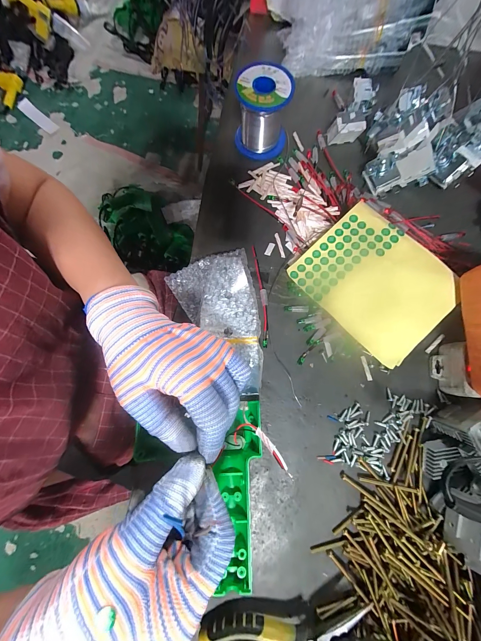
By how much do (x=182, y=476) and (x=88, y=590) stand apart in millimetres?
65

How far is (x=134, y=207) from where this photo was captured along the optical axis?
857mm

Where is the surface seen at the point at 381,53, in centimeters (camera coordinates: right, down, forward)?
(19.3, -36.2, 33.8)

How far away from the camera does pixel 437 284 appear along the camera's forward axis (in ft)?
0.843

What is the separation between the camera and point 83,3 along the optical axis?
147.6cm

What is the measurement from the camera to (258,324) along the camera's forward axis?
254 mm

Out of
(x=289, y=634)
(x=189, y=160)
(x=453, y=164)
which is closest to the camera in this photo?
(x=289, y=634)

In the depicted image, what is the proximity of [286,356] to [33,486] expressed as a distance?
0.885 feet

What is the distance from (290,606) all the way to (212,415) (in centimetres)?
22.8

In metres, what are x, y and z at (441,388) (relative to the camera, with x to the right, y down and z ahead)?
(0.219, 0.074, 0.257)

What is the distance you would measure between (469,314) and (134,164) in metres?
1.511

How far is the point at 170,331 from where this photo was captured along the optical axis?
18.3 cm

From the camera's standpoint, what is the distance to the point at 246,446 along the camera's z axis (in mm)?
235

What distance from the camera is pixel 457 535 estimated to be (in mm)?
205

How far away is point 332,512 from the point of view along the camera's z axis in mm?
238

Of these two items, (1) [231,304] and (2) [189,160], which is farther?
(2) [189,160]

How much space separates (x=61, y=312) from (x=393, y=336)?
1.098 feet

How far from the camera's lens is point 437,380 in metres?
0.263

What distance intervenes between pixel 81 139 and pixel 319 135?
1487 mm

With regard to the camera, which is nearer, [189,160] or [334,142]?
[334,142]

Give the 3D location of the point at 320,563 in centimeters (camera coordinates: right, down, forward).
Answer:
(7.8, 23.7, 22.6)

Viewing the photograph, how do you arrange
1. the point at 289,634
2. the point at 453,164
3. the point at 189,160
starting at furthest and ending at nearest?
the point at 189,160
the point at 453,164
the point at 289,634

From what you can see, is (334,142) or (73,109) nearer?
(334,142)
